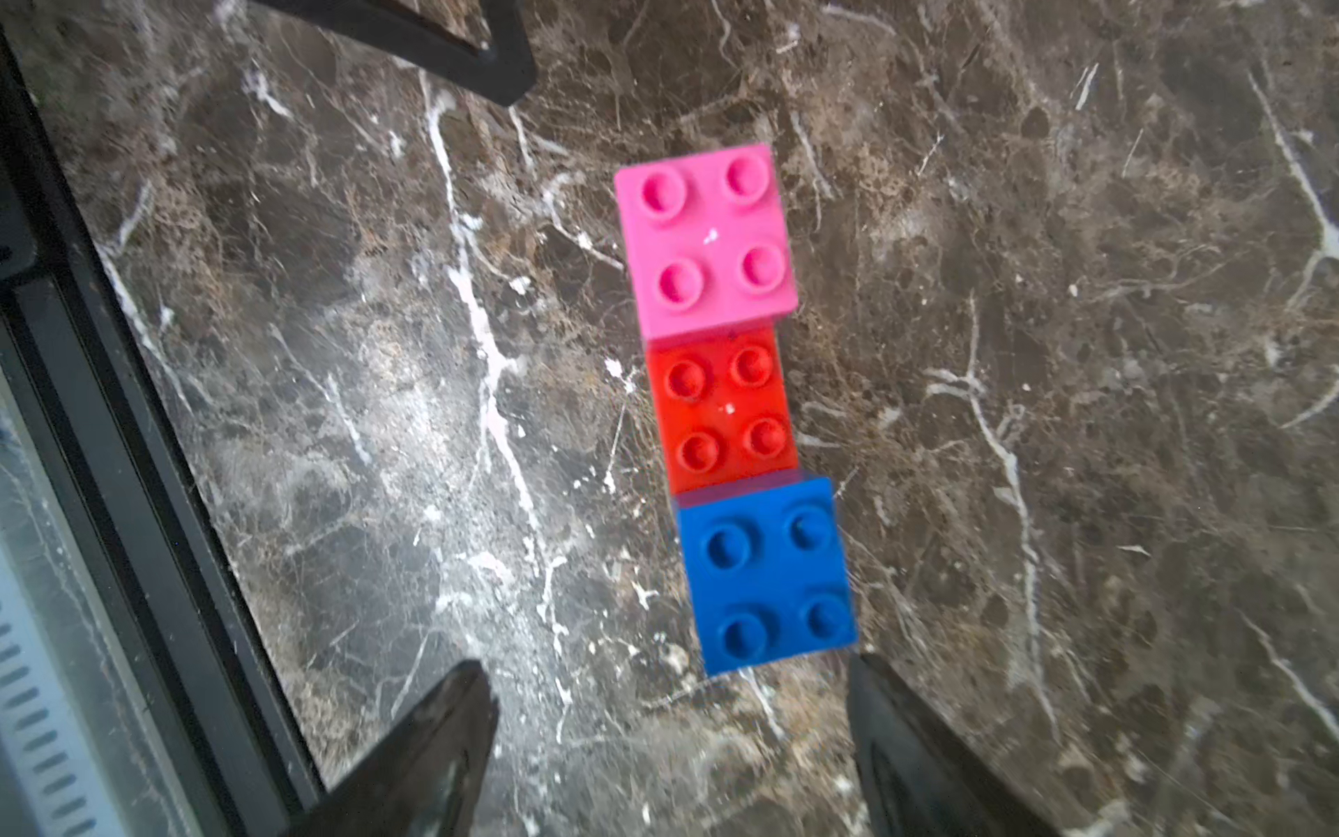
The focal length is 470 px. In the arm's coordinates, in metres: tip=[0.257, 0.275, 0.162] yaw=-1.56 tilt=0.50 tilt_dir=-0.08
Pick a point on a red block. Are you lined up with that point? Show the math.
Red block: pixel (732, 405)
Where the gripper would land: (656, 532)
Error right in the picture: about 0.016 m
Error up in the picture: about 0.054 m
Picture right, in the arm's axes = (cos(yaw), sin(yaw)) = (cos(-1.56), sin(-1.56)) = (0.011, -1.000)
Picture up, in the arm's axes = (-sin(yaw), cos(yaw)) = (1.000, 0.011)
Move = error right * picture right + error up * picture up = 0.016 * (0.011, -1.000) + 0.054 * (1.000, 0.011) = (0.054, -0.015) m
Goal = tip + move = (0.257, 0.275) + (0.054, -0.015) = (0.311, 0.260) m
Distance to move = sqrt(0.054^2 + (-0.015)^2) = 0.056 m
Lined up (within 0.02 m)? 0.056 >= 0.02, so no
